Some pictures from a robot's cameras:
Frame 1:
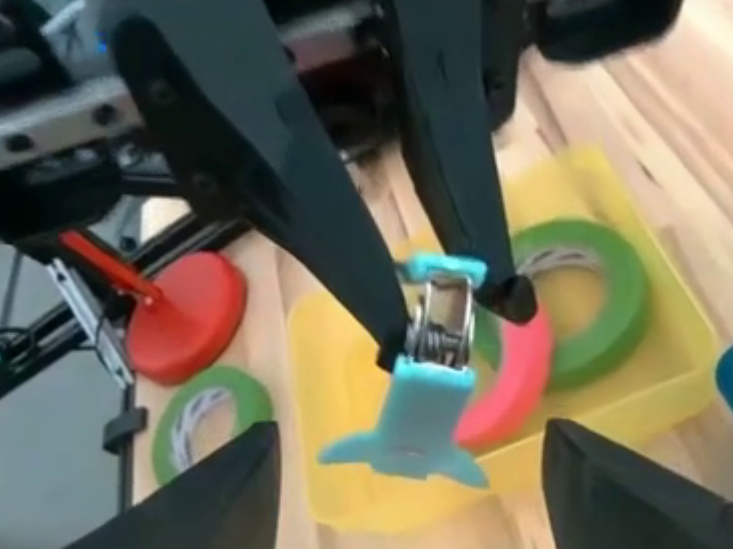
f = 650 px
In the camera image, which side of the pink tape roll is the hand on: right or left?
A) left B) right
A) left
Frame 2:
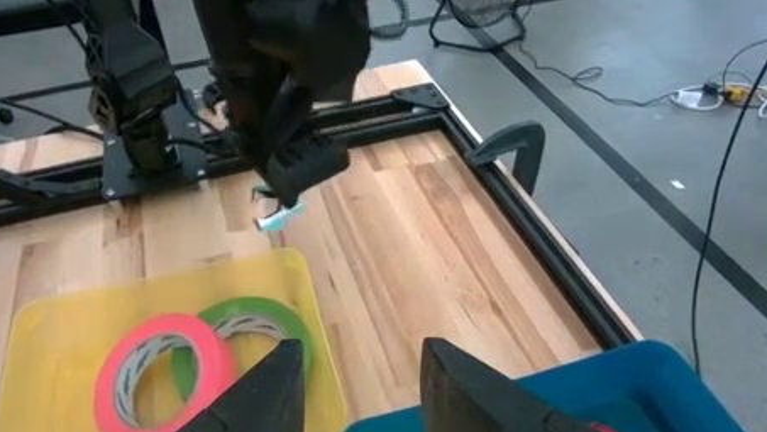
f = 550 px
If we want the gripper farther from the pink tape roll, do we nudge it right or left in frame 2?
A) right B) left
A) right
